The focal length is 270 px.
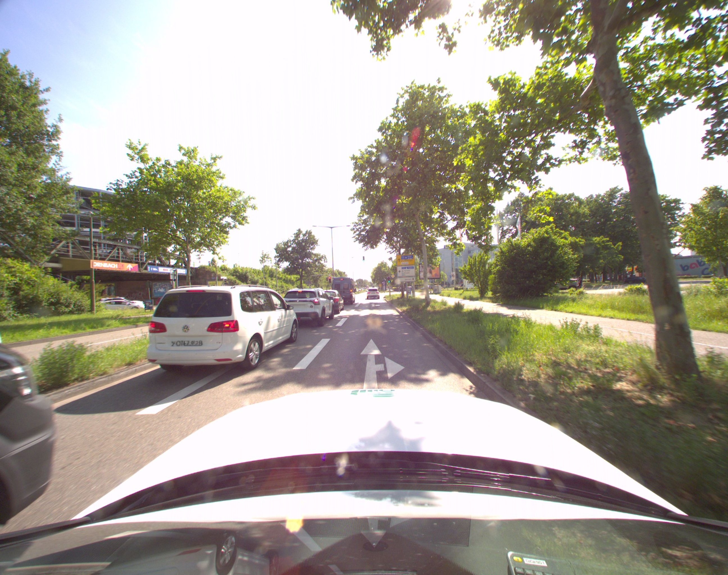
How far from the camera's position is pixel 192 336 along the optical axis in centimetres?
466

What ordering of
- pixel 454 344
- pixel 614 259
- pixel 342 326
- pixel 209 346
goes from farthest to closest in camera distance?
pixel 614 259, pixel 342 326, pixel 454 344, pixel 209 346

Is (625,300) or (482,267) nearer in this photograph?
(625,300)

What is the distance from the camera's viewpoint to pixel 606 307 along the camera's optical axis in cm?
1257

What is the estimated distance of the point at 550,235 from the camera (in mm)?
18496

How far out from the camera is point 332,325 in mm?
11294

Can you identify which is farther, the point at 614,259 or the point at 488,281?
the point at 614,259

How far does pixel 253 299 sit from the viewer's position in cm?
549

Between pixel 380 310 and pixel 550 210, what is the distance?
1302 cm

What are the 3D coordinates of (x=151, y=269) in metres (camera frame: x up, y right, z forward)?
(2.35, -32.66, 40.83)

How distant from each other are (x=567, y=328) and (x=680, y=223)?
1611 centimetres

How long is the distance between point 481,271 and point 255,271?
55.2 meters

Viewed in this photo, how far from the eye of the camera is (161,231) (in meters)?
21.9

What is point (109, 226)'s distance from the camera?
19.9m

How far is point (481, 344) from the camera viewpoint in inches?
205

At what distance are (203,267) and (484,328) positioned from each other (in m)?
57.1

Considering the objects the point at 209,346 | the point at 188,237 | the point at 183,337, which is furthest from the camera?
the point at 188,237

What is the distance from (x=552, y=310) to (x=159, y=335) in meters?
16.5

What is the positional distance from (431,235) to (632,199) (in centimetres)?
2646

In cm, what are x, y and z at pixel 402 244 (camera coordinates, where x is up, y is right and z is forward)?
(517, 415, 3411)

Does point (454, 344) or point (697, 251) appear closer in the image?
point (454, 344)

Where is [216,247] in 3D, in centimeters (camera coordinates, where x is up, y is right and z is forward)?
(333, -1348, 2404)

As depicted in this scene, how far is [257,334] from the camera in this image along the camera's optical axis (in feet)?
18.5
